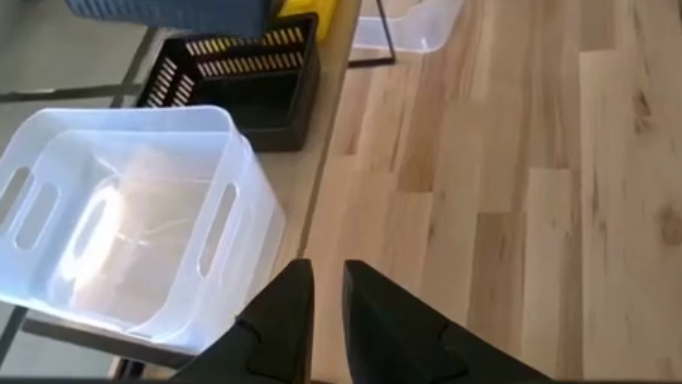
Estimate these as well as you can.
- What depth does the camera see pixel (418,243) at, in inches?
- 19.1in
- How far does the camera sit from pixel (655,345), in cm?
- 39.2cm
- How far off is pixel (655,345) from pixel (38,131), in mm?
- 500mm
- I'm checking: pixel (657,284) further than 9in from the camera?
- Yes
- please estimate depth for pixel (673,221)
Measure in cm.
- 43.3cm
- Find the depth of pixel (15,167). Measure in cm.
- 33.9cm
